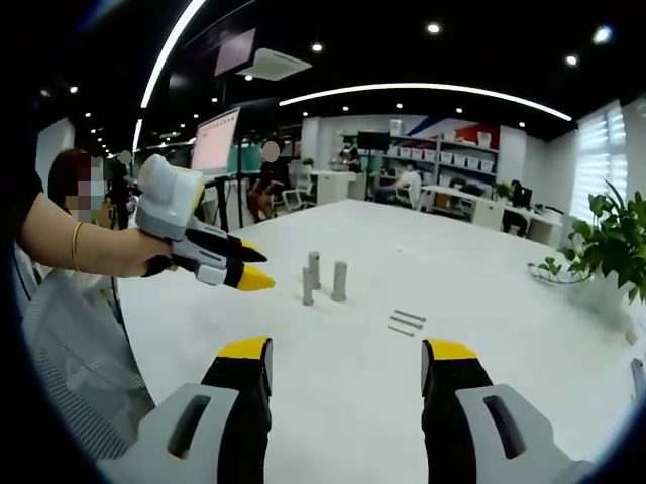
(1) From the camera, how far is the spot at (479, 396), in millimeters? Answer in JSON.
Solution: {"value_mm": 63}
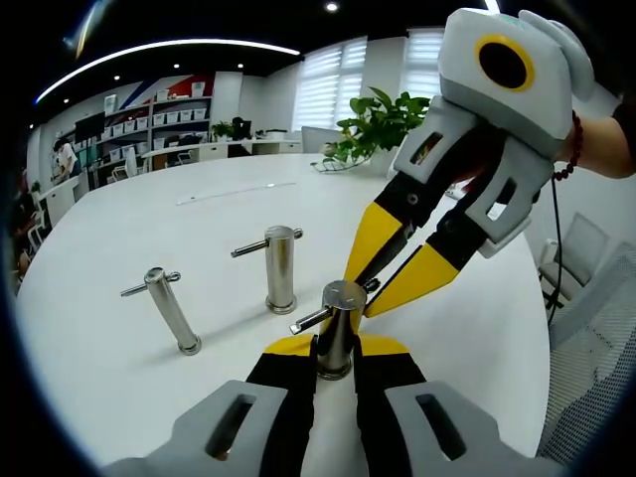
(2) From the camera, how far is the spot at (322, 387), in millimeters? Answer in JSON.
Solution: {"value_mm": 105}
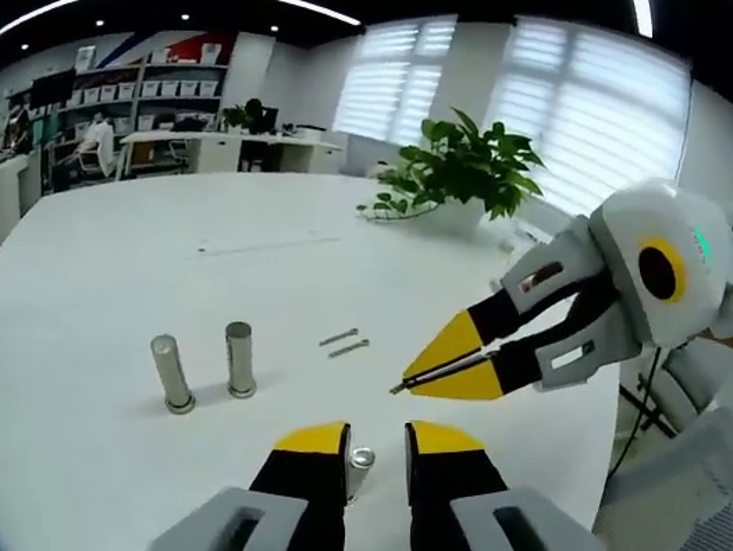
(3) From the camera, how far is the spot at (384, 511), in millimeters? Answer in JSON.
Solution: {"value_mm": 154}
